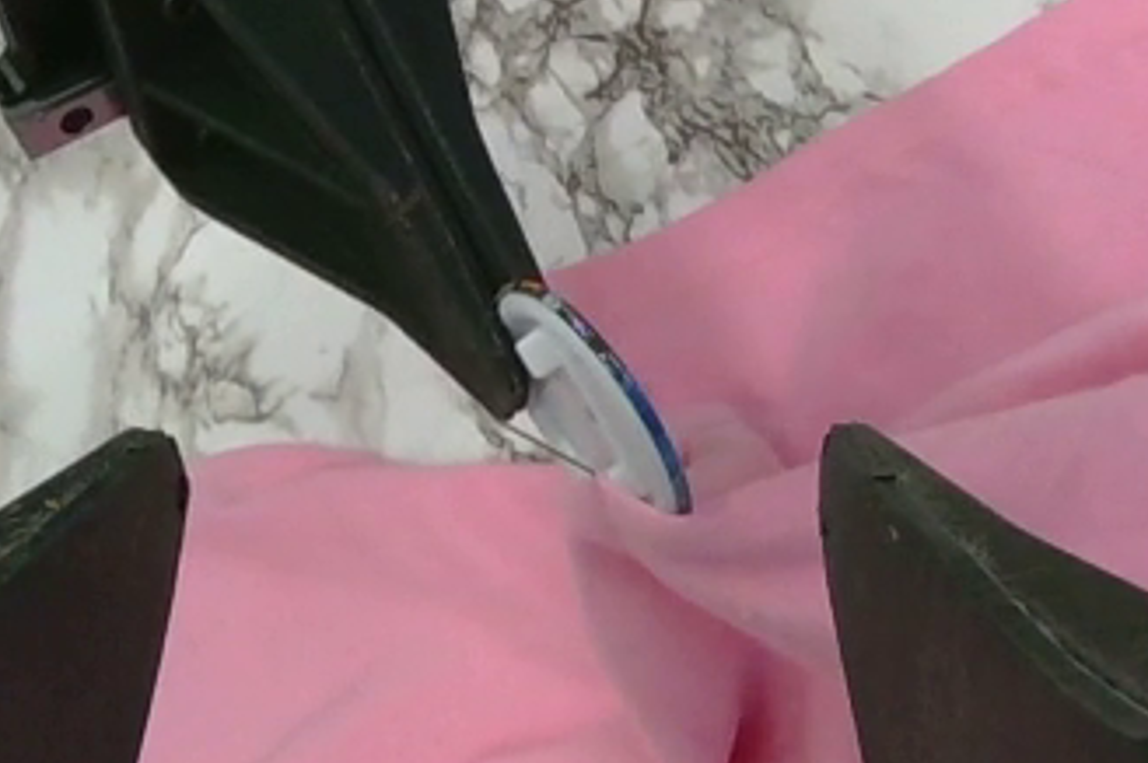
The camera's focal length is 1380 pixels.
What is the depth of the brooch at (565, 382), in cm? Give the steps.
Real span ≈ 4.0 cm
Endpoints: (498, 298), (670, 514)
Span in pixels = √((670 - 498)² + (514 - 298)²) = 276 px
Depth = focal length · real span / span in pixels = 1380 · 4.0 / 276 = 20.0 cm
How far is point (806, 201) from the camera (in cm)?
36.8
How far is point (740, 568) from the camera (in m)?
0.189
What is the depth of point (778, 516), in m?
0.190
